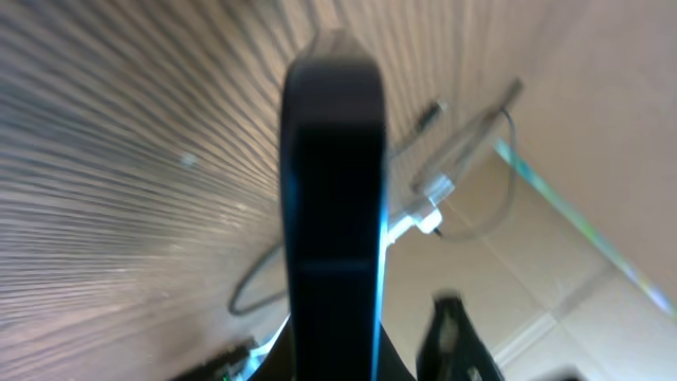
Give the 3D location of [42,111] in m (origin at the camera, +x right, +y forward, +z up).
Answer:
(-0.069, 0.079, 0.018)

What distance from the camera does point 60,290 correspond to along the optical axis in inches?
5.34

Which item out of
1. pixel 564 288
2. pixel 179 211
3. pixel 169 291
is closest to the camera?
pixel 179 211

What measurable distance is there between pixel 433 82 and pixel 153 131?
0.18 metres

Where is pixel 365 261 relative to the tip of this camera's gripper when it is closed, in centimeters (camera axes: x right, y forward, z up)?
(0.5, -4.3, 2.3)

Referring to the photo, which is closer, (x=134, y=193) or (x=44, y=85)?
(x=44, y=85)

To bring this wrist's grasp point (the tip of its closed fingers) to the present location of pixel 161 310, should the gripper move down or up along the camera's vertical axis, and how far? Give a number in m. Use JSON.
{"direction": "down", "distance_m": 0.045}

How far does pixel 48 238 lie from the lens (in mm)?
110

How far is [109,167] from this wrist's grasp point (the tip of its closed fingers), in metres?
0.08

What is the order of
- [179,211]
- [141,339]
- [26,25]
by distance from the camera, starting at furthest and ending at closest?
[141,339] > [179,211] > [26,25]

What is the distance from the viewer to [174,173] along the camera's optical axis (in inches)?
5.00

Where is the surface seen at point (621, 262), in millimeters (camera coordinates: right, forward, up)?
(769, 927, -196)

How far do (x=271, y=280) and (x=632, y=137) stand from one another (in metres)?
0.63

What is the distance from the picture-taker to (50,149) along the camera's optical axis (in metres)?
0.09

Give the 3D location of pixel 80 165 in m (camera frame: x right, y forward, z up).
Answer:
(-0.074, 0.097, 0.007)

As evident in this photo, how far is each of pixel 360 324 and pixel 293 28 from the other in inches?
3.71

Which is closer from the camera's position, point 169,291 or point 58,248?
point 58,248

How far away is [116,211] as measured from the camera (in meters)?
0.12

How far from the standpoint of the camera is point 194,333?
1.088ft

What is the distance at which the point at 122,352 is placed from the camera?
0.779 feet

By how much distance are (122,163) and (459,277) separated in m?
1.01

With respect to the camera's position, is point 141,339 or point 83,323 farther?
point 141,339

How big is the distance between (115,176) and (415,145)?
0.27m

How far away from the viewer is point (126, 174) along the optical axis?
11.1cm

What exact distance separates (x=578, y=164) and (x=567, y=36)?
452 millimetres

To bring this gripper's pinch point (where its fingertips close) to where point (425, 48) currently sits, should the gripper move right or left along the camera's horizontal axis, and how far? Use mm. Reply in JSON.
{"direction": "right", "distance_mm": 48}

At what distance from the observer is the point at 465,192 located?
1.03 metres
